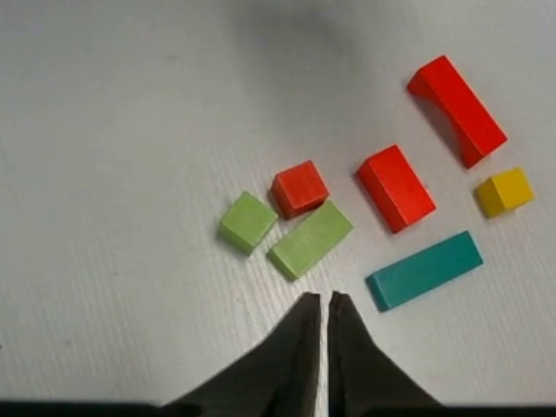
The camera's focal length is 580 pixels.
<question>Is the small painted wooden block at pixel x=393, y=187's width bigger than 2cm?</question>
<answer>Yes.</answer>
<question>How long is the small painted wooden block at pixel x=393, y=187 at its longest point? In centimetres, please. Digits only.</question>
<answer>5.1</answer>
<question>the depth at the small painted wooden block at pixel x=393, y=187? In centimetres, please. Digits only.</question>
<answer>36.4</answer>
